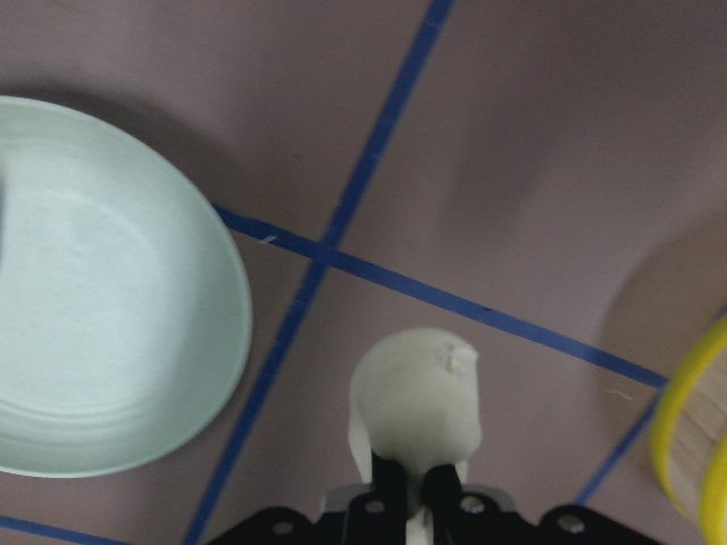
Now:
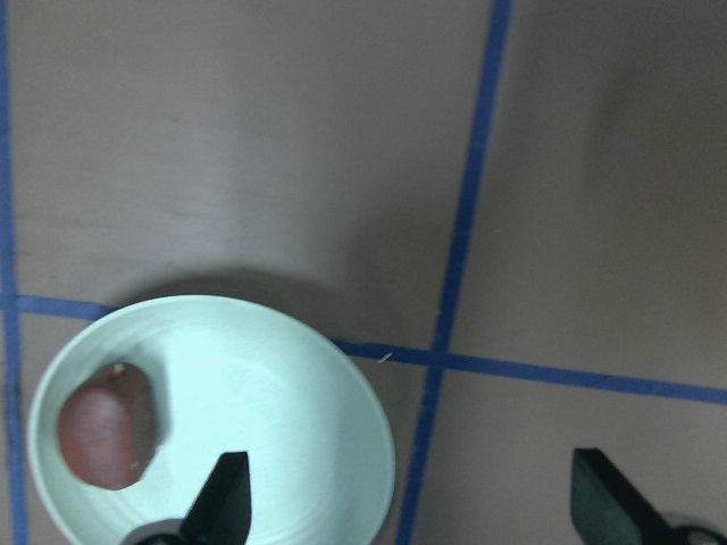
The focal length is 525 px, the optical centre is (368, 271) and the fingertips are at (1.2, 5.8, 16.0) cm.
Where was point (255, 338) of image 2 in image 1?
[122, 181]
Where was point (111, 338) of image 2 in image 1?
out of view
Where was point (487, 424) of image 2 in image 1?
[357, 332]
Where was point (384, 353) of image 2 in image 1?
[268, 234]
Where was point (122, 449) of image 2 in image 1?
out of view
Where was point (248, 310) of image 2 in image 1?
[120, 142]
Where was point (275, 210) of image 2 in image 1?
[180, 32]
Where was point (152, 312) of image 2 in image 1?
[1, 116]
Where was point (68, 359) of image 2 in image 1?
out of view
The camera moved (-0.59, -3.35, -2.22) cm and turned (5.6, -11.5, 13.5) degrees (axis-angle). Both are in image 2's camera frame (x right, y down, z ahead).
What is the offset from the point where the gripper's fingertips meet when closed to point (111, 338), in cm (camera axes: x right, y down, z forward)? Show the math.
In image 1: out of view, so can't triangulate
Depth ≈ 28.6 cm
Right of the camera = (x - centre x) · depth / focal length = (111 - 368) · 28.6 / 525 = -14.0 cm
Down from the camera = (y - centre y) · depth / focal length = (338 - 271) · 28.6 / 525 = 3.6 cm
Offset = (right, down, depth) - fingertips = (-14.0, 3.6, 28.6) - (1.2, 5.8, 16.0) = (-15.2, -2.2, 12.6) cm
Between the fingers? no
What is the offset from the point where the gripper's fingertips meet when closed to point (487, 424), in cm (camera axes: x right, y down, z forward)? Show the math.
In image 1: (357, 332)
Lens distortion: small
With the camera's turn undone = (357, 332) rotated by (-5.6, 11.5, -13.5) degrees = (485, 374)
Disparity in y = 374 - 424 = -50 px
Pixels from centre = 374 - 271 = 103 px
Depth = (focal length · move down - pixels from centre · move ahead) / disparity = (525 · (-3.35) - 103 · (-2.22)) / (-50) = (-1758.75 - (-228.66)) / (-50) = -1530.09 / (-50) = 30.6 cm
Right of the camera = (x - centre x) · depth / focal length = (487 - 368) · 30.6 / 525 = 6.9 cm
Down from the camera = (y - centre y) · depth / focal length = (424 - 271) · 30.6 / 525 = 8.9 cm
Offset = (right, down, depth) - fingertips = (6.9, 8.9, 30.6) - (1.2, 5.8, 16.0) = (5.7, 3.1, 14.6) cm
Between the fingers? no
